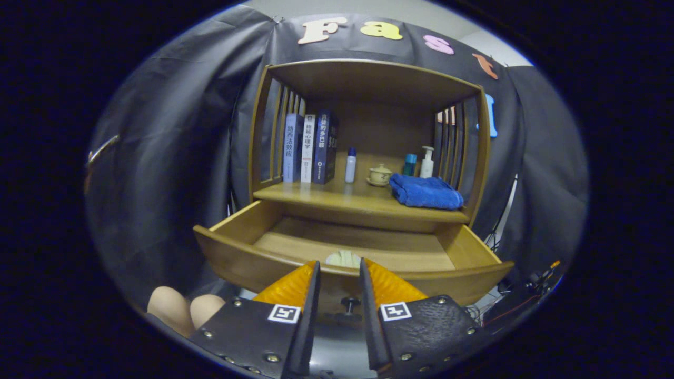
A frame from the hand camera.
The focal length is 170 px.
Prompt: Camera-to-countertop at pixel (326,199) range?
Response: 39.7 cm

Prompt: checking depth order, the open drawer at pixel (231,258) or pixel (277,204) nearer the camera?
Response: the open drawer at pixel (231,258)

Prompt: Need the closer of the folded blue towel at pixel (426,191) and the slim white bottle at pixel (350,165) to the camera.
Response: the folded blue towel

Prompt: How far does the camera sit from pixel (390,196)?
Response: 46.4 cm

